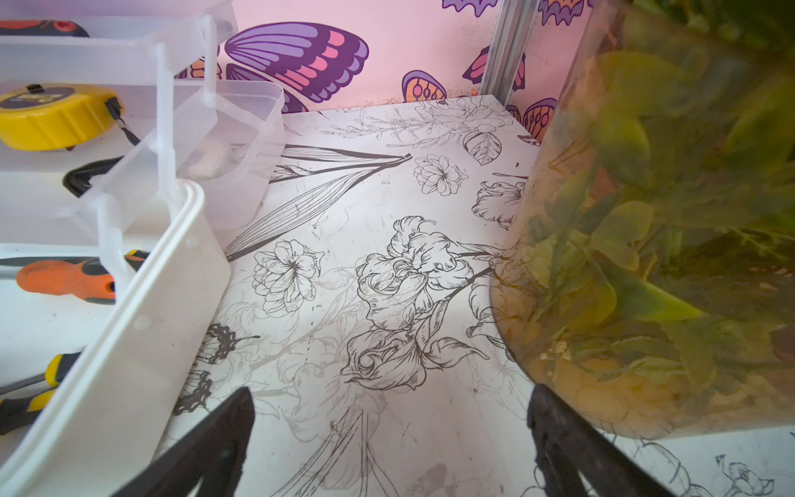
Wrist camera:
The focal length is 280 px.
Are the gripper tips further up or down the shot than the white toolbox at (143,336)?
Down.

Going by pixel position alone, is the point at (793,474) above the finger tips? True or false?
False.

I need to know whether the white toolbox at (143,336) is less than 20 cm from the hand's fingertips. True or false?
True.

